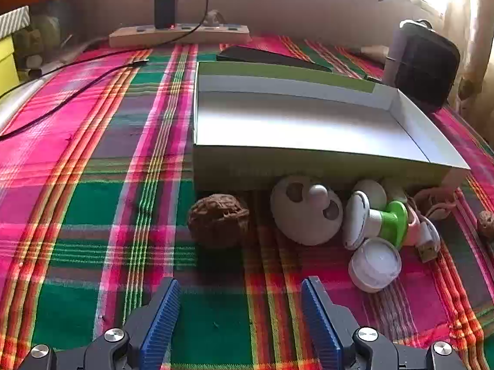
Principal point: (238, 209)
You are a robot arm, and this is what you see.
Taking the camera as the origin, where is the walnut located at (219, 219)? Express it as x, y, z in cm along x right, y down, z forward.
(-1.0, 0.2, 12.7)

